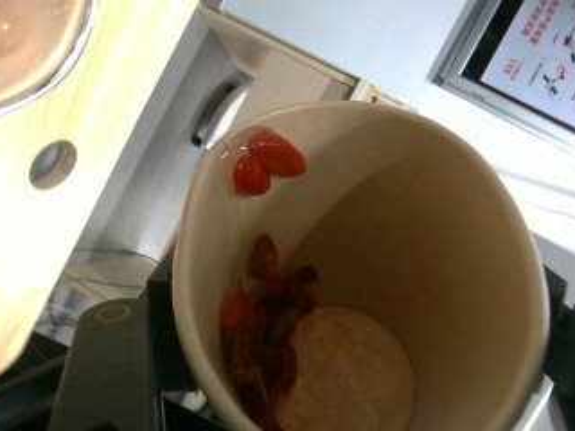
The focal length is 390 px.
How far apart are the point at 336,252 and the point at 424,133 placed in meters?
0.06

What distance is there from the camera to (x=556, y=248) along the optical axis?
5.763 feet

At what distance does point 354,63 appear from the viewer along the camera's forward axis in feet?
4.67

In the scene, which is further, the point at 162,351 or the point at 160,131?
the point at 160,131

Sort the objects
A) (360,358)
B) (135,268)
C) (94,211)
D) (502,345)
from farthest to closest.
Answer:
(135,268) → (94,211) → (360,358) → (502,345)

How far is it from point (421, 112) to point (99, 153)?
4.118 feet

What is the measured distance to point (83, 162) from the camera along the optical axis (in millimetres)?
386

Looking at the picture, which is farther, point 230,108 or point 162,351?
point 230,108

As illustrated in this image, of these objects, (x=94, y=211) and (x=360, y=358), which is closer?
(x=360, y=358)

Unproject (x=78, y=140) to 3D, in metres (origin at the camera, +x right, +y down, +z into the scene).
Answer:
(-0.192, -0.069, 0.364)

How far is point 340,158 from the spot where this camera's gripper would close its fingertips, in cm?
2.3

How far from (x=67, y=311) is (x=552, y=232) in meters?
2.21

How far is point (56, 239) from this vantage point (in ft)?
1.35

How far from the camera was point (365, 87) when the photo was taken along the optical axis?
1.42 m

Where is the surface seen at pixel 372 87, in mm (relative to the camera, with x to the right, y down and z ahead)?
(314, -472, 1421)

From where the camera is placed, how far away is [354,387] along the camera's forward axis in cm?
13.0

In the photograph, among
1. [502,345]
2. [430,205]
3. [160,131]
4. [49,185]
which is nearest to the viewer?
[502,345]

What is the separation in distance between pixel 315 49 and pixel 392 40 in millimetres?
281

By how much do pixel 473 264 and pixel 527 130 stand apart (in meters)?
1.53

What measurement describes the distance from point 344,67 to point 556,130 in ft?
2.59

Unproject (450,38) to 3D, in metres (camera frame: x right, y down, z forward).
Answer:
(0.582, -0.634, 1.370)

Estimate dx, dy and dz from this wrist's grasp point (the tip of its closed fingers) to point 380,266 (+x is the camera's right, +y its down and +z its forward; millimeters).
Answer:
(21, 12, 29)

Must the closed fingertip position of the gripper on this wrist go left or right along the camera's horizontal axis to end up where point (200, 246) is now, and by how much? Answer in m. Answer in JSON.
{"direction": "left", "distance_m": 0.030}

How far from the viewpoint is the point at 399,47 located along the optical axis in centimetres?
139.5

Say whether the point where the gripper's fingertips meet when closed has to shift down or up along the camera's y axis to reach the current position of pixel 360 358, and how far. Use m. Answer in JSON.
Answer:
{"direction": "down", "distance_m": 0.045}

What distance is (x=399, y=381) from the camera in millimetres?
134

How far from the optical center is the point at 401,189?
0.11 m
